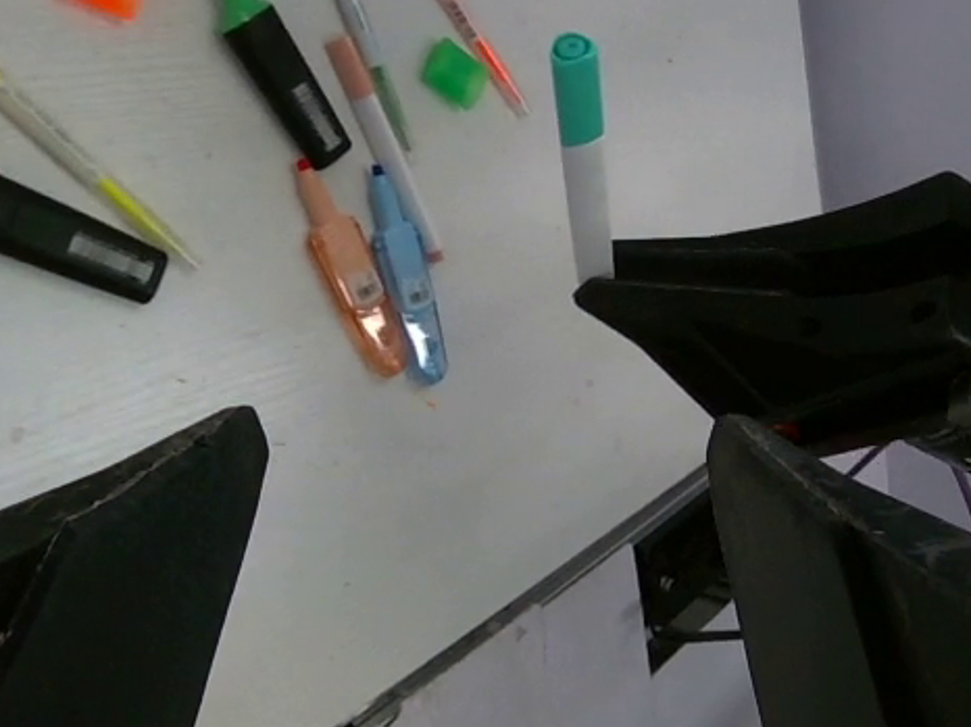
Q: how far the yellow-capped pen seen at (11, 98) from the green square seen at (451, 73)
A: 0.21 meters
Q: Report the depth value at the yellow-capped pen seen at (11, 98).
A: 0.30 meters
Q: open gripper how much for the green square?
A: 0.03 meters
